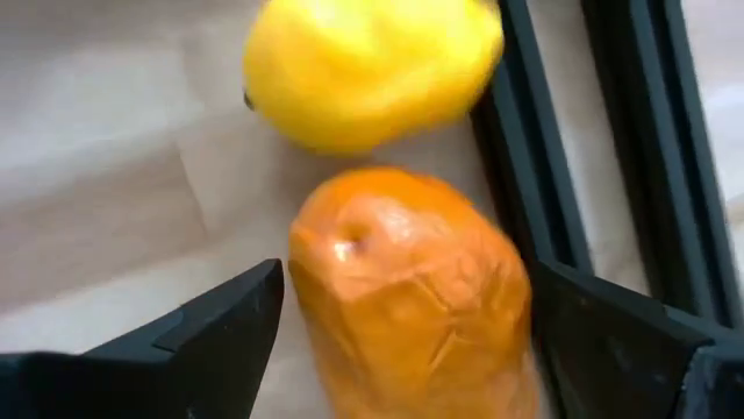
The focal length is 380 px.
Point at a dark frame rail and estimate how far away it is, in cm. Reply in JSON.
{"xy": [546, 175], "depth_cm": 13.2}
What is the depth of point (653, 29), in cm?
13.9
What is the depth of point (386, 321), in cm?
8.4
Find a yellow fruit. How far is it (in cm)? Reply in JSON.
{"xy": [370, 70], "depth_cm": 9.2}
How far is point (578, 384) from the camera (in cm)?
8.7
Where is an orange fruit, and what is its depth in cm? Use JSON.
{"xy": [409, 296], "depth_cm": 8.4}
